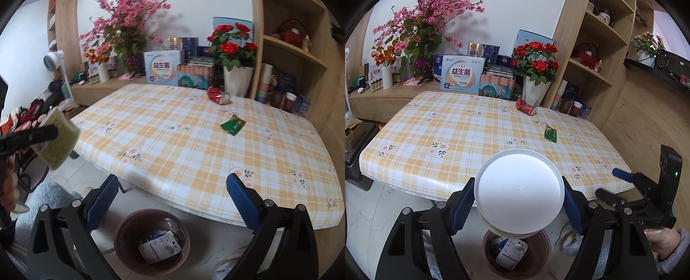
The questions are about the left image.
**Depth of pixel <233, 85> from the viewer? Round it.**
24 in.

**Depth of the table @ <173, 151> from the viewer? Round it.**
14 in.

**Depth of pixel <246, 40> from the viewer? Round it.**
20 in.

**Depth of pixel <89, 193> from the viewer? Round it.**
3 in.

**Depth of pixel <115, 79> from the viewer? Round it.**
46 in.

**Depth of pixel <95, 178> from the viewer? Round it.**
33 in.

